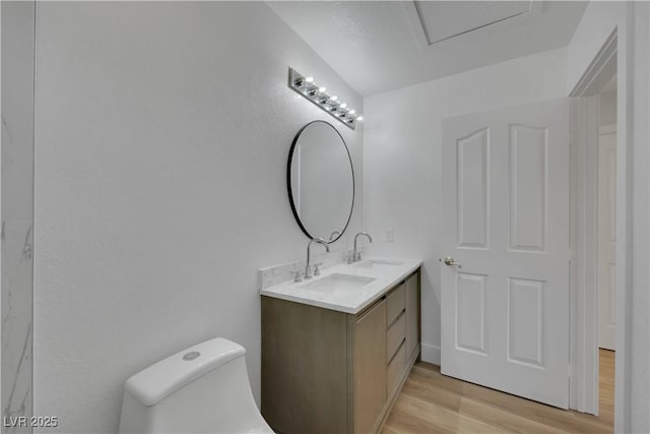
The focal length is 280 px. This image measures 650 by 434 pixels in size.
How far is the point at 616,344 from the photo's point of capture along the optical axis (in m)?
1.04

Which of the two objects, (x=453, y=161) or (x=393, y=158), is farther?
(x=393, y=158)

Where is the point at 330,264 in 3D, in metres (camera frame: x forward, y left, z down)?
(2.14, -0.04, 0.37)

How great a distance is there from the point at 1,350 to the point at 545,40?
9.76 ft

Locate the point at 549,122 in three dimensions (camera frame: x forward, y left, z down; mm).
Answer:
(1799, -1464, -615)

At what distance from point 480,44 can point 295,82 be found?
1304 mm

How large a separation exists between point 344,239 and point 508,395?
1.57 m

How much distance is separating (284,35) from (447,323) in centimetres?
231

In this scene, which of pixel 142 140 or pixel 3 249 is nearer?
pixel 3 249

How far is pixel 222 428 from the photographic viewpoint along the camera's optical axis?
3.37 ft

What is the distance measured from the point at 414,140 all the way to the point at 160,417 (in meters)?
2.41

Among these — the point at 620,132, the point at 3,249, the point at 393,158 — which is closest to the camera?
the point at 3,249

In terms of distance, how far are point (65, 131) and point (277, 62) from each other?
1.16 meters

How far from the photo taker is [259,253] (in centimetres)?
153

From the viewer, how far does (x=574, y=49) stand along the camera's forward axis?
1.76 m

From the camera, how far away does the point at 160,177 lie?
1.08m

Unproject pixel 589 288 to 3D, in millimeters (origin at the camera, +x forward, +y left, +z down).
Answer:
(1730, -1657, 445)

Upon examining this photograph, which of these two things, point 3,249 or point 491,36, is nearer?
point 3,249

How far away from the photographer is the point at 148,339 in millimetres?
1037

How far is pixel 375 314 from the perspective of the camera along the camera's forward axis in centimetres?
147

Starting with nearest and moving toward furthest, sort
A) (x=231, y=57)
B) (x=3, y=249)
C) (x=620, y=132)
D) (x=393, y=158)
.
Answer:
(x=3, y=249) < (x=620, y=132) < (x=231, y=57) < (x=393, y=158)

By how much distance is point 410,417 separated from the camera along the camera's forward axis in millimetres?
1670

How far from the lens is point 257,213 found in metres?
1.51
